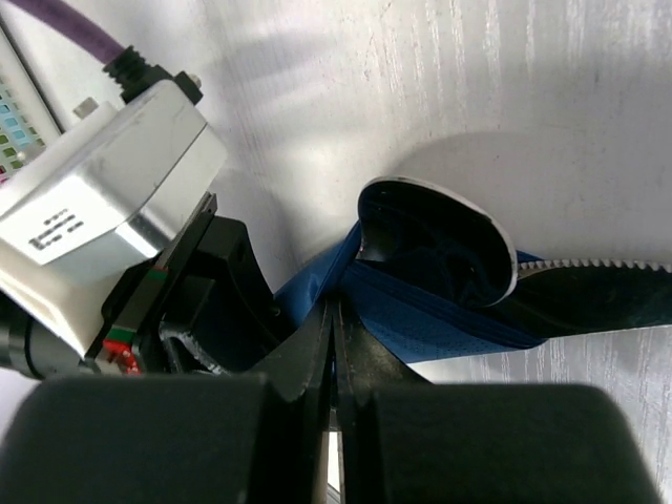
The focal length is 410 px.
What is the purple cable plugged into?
The white box-shaped device on the left
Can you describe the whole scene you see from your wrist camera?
A blue zippered fabric pouch, partly open with a dark interior, lies on a pale, streaky surface. My black gripper fingers reach in from the bottom, and on the left is another black mechanism with a white box and a purple cable. Part of an object with green and blue squares shows at the far left edge.
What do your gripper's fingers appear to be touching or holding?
My fingers appear to be closed on a blue fabric item with a zipper.
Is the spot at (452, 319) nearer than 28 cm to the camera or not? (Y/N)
Y
